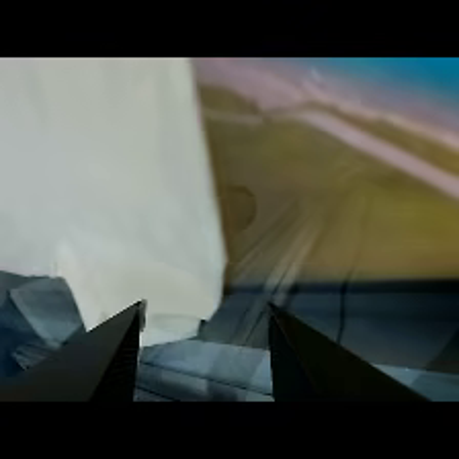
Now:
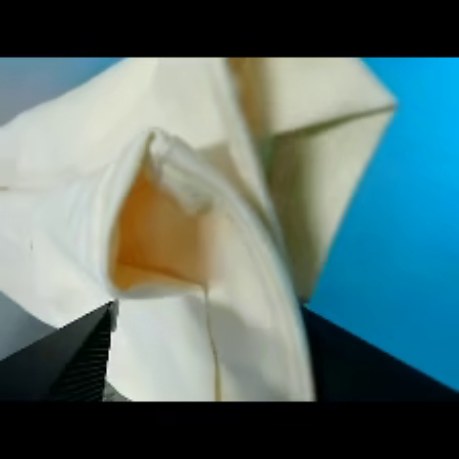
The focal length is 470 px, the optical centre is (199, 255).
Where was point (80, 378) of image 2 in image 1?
on the gripper
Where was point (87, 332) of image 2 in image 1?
on the gripper
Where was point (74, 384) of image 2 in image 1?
on the gripper
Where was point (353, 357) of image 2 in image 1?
on the gripper
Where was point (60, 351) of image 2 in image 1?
on the gripper
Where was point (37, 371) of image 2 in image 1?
on the gripper
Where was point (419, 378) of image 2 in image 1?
on the gripper
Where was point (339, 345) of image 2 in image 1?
on the gripper
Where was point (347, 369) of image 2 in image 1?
on the gripper
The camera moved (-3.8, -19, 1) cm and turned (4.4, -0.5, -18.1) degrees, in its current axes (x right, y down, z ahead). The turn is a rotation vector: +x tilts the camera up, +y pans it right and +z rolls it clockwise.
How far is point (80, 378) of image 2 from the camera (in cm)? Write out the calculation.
Same point in image 1: it moves with the camera, so can't triangulate
Estimated depth: about 16.1 cm
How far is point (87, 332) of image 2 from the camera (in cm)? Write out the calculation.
Same point in image 1: it moves with the camera, so can't triangulate
Estimated depth: about 16.4 cm
